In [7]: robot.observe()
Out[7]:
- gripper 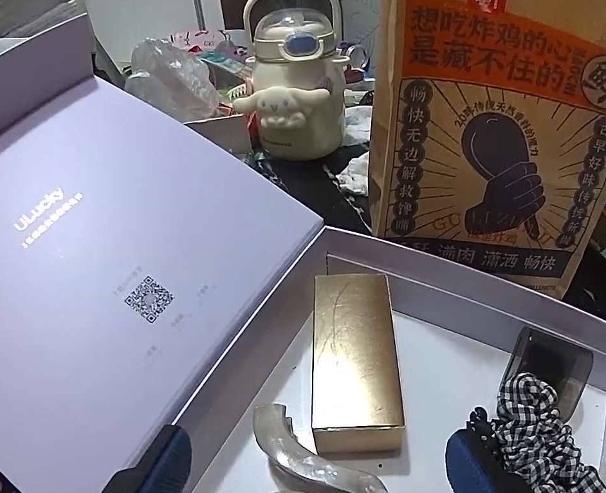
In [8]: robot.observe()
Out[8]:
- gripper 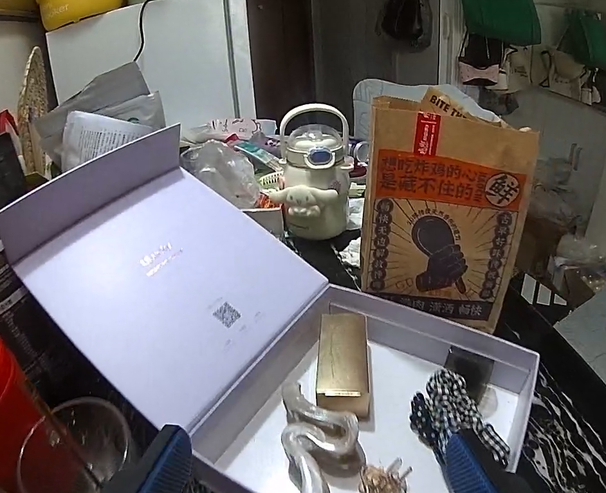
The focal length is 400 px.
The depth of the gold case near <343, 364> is 33 centimeters.
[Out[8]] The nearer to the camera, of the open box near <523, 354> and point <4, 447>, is point <4, 447>.
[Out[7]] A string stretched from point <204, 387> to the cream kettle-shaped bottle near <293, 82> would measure 29 centimeters.
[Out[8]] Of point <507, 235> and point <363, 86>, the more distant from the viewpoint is point <363, 86>.
